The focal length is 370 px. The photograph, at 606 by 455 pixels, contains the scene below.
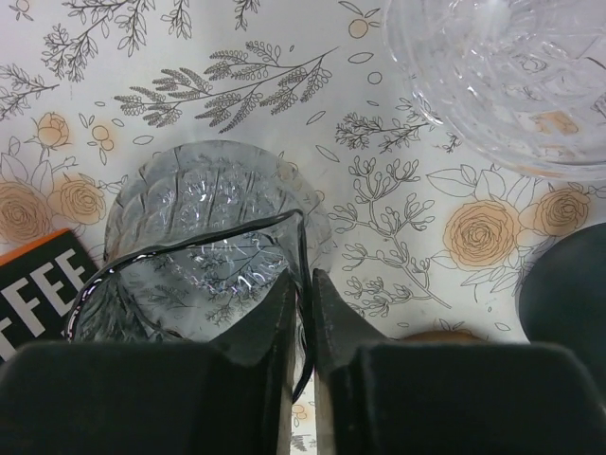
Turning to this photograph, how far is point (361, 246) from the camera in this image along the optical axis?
0.20 meters

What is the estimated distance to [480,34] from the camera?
0.539 ft

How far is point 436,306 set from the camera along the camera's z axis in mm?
214

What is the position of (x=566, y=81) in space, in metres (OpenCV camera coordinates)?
(0.120, -0.069, 0.169)

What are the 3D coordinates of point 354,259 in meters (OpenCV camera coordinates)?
(0.027, 0.015, 0.207)

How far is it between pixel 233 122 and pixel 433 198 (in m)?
0.11

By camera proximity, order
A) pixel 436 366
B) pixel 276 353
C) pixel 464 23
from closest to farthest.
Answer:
pixel 436 366 < pixel 276 353 < pixel 464 23

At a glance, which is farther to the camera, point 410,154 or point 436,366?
point 410,154

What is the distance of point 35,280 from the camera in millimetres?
181

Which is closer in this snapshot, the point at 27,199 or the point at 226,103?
the point at 226,103

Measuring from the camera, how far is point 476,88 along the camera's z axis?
17.2cm

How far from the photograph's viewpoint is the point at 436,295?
212 millimetres

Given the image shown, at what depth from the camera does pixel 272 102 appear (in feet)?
0.59

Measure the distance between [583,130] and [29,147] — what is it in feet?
0.93

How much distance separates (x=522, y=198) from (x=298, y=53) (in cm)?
13.3

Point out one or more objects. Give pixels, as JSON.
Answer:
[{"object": "glass dripper", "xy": [209, 218]}]

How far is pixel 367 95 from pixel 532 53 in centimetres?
7.5

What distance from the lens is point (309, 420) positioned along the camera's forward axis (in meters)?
0.25
